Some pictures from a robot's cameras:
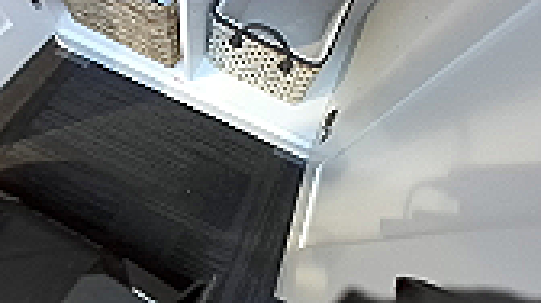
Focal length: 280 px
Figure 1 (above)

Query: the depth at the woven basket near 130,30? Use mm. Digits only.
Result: 704
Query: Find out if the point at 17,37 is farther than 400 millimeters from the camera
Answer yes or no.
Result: yes
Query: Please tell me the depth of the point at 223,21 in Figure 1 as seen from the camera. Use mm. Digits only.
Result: 650
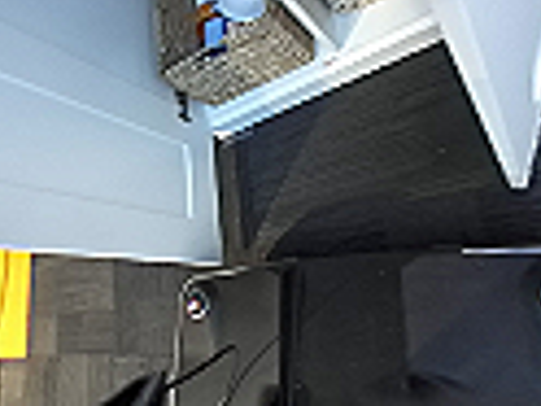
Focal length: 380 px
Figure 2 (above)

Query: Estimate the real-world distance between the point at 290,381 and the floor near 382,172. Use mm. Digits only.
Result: 485
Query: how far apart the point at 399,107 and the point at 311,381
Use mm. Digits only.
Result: 601
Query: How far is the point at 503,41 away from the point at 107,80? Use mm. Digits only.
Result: 721
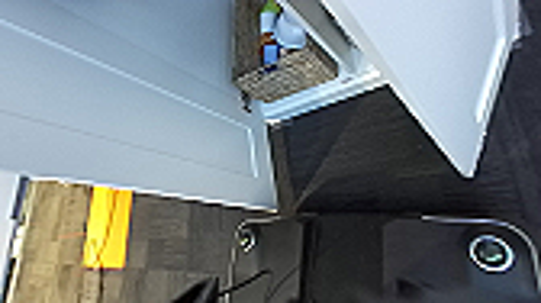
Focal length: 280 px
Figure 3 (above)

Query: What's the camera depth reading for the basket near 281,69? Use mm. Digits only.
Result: 914
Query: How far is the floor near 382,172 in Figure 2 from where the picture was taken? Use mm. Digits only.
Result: 871
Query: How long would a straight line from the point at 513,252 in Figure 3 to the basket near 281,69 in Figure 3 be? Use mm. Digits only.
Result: 723
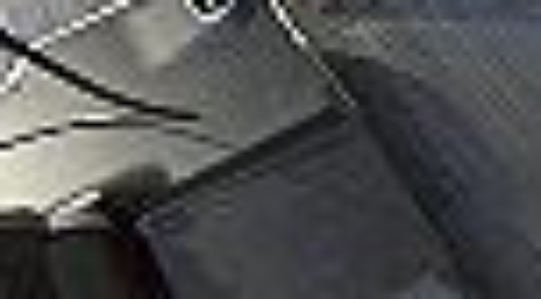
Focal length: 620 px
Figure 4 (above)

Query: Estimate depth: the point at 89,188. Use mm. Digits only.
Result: 635
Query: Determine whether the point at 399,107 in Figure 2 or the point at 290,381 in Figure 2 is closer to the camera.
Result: point at 290,381 in Figure 2
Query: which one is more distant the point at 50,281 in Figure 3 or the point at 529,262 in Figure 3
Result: point at 50,281 in Figure 3
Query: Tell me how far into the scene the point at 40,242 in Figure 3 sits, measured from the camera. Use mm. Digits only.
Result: 2746
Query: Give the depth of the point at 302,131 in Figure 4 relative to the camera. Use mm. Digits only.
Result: 644
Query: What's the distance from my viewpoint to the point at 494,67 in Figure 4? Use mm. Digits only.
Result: 875
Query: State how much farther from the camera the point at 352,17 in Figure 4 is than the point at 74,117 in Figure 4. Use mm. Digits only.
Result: 289
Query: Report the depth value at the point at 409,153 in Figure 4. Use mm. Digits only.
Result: 870
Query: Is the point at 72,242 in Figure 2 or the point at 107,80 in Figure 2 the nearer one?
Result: point at 72,242 in Figure 2
